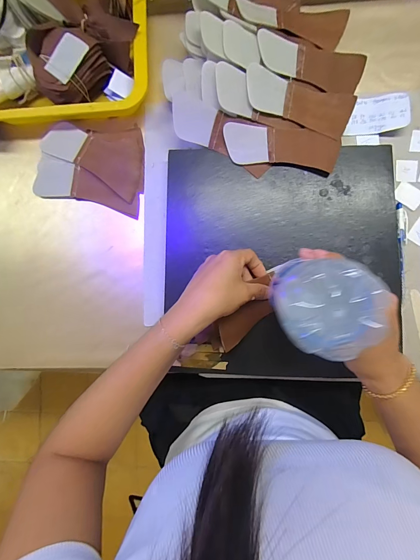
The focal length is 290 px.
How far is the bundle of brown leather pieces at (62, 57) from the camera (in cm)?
39.7
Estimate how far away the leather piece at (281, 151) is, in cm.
38.1
